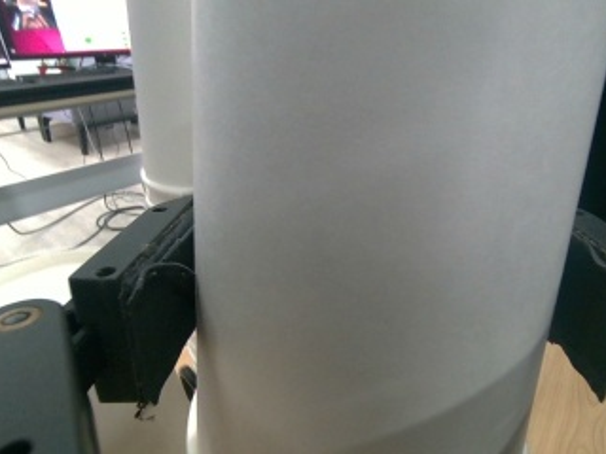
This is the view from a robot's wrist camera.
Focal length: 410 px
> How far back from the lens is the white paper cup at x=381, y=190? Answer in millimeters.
55 mm.
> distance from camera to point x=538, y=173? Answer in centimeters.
Somewhere near 5.8 cm.
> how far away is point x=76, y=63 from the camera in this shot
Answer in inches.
It's 63.2 in away.
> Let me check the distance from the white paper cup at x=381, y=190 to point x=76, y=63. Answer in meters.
Estimated: 1.872 m.
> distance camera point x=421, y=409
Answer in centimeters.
Somewhere near 6.6 cm.
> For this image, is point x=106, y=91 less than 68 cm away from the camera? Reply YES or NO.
NO
